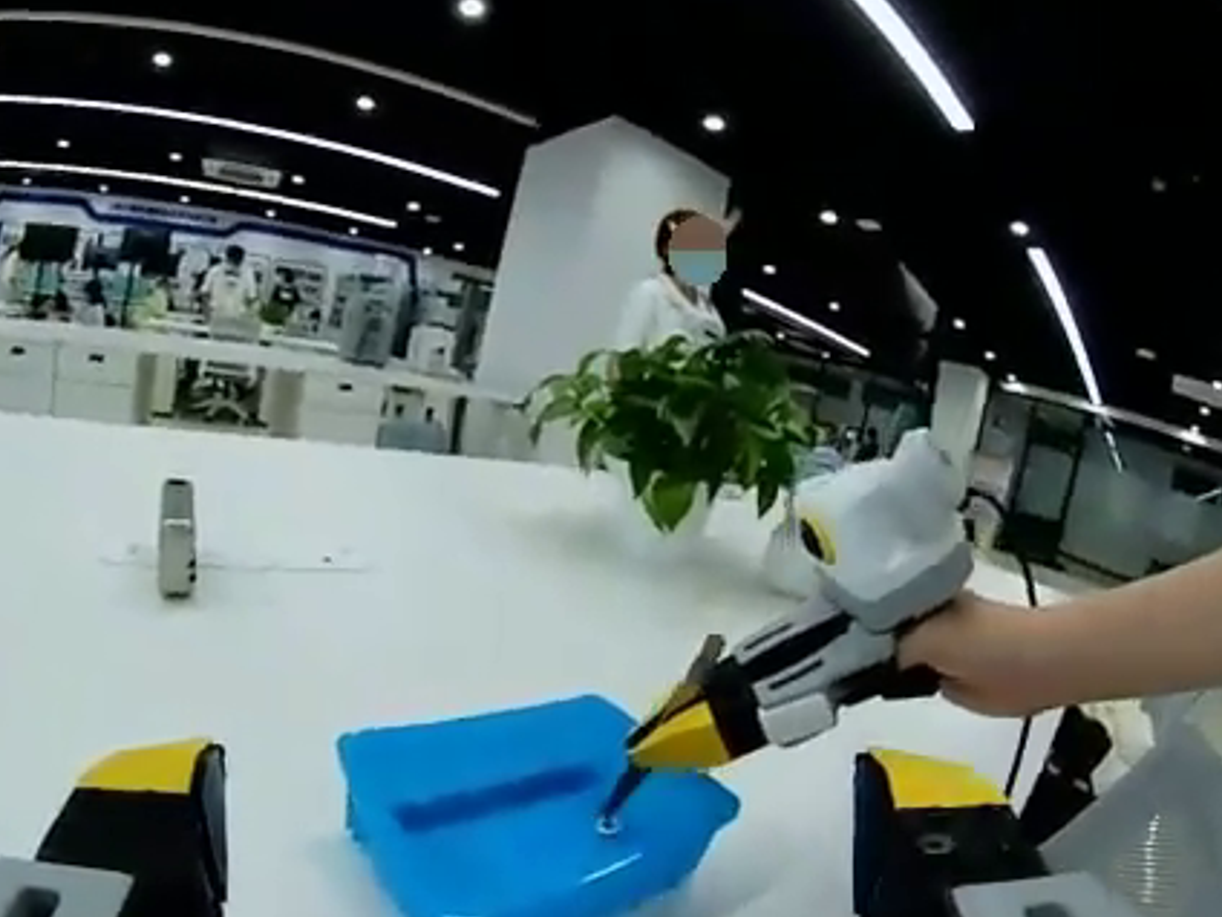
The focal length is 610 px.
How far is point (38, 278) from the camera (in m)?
3.49
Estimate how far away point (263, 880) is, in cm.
19.9
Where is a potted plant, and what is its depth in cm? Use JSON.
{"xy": [696, 419], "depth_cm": 70.1}
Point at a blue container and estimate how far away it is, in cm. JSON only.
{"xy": [471, 814], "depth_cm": 27.8}
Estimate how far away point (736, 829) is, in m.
0.30
